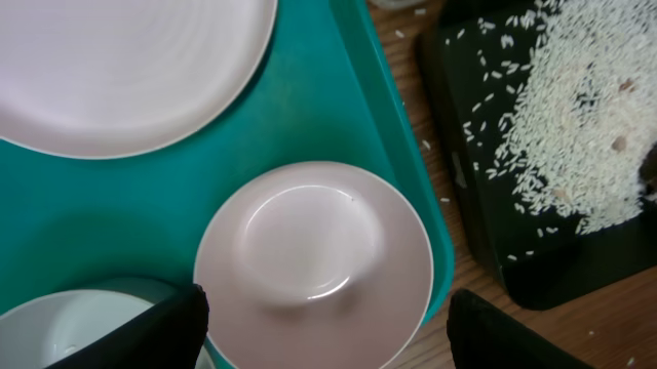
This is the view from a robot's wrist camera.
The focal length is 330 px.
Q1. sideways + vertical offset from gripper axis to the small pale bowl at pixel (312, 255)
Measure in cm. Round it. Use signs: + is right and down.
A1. (-1, 6)

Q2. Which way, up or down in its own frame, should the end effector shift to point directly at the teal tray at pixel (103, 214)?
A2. down

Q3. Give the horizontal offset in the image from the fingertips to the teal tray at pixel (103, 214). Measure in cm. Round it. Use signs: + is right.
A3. -13

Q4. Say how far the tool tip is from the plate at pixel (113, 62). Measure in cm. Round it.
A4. 18

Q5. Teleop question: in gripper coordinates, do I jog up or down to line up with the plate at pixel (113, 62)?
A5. up

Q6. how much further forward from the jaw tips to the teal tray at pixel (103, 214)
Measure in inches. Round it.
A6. 4

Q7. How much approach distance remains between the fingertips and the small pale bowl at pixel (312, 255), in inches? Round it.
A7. 4

